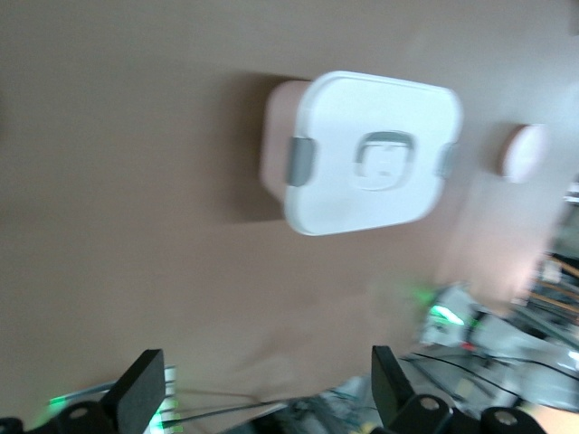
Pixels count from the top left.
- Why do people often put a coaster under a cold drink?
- A coaster keeps moisture from the glass from marking the table.
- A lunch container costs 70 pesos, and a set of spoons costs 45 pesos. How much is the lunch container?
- It costs 70 pesos.
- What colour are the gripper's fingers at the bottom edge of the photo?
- Black
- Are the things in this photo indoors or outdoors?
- Indoors
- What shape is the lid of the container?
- The lid is a rectangle with rounded corners.
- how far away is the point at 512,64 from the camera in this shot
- 877 mm.
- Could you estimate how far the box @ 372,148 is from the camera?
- 530 mm.
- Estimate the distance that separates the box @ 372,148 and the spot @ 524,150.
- 792 mm.
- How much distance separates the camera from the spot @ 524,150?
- 1055 mm.
